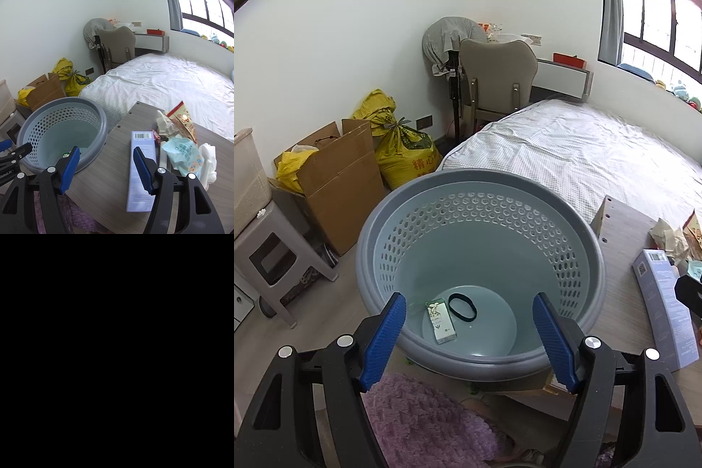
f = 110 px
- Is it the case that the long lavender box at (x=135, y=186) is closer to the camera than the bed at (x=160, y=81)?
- yes
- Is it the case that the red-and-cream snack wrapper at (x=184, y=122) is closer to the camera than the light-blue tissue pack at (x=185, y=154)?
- no
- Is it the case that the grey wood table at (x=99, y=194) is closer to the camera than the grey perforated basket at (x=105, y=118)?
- yes
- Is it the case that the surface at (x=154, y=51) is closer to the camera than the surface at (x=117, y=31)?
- no
